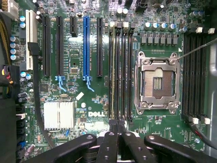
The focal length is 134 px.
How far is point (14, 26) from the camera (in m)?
0.20
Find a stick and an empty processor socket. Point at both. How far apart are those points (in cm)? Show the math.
Stick: pixel (113, 75), depth ~ 21.1 cm
Empty processor socket: pixel (156, 83), depth ~ 21.8 cm
Offset across the image ~ 7.3 cm
Depth offset = 21.8 - 21.1 = 0.7 cm
Total distance = sqrt(offset across the image**2 + depth offset**2) = sqrt(7.3**2 + 0.7**2) = 7.3 cm
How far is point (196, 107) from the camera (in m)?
0.22
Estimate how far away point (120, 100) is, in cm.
21.4
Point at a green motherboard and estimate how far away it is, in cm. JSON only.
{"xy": [77, 51], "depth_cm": 21.0}
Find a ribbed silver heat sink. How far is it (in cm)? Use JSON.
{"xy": [59, 115], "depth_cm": 20.3}
